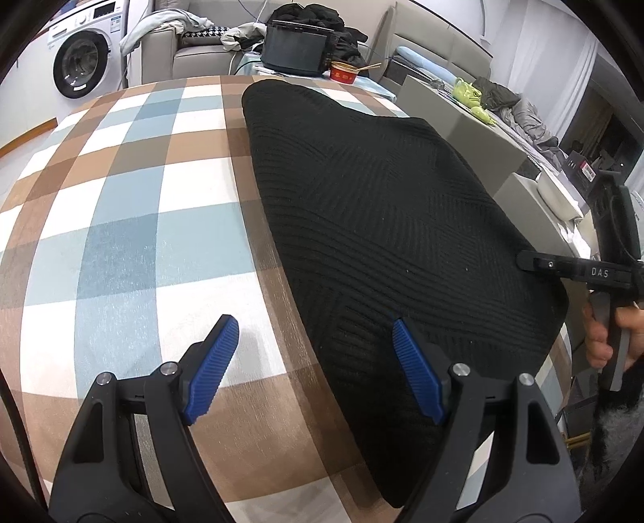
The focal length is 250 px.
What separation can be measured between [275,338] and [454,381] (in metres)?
0.105

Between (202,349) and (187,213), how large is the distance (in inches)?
5.29

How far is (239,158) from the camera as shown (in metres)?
0.239

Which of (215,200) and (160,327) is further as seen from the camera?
(215,200)

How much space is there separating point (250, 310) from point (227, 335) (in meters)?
0.049

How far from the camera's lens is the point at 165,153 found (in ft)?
0.727

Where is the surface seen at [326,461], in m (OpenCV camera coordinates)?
(0.006, 0.117, 0.103)

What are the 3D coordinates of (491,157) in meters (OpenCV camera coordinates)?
(0.677, -0.373, 0.722)

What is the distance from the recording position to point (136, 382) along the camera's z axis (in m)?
0.063

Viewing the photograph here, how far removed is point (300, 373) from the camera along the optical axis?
0.134 m

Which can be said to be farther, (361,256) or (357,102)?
(357,102)

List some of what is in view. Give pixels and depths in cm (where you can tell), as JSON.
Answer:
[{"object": "washing machine", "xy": [81, 60]}, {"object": "black box", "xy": [293, 48], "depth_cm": 69.8}, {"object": "checked tablecloth", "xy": [120, 225], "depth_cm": 15.8}, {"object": "red bowl", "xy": [344, 72], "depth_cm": 85.5}, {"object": "black ribbed knit garment", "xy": [382, 225]}]

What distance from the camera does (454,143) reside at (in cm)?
65.4

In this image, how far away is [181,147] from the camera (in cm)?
23.3

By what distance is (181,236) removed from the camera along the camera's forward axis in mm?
169

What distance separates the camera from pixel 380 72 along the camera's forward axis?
6.775 feet

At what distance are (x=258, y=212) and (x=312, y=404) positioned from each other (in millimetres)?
151

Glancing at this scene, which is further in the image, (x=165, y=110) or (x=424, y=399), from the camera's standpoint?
(x=165, y=110)
